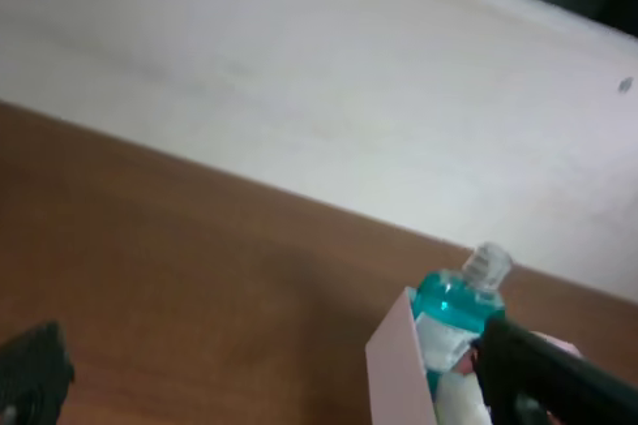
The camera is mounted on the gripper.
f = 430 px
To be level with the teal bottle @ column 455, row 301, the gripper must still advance 21.8cm.
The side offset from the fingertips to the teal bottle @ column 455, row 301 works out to 15.7cm to the right.
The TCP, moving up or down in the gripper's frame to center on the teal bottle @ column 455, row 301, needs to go 17.7cm down.
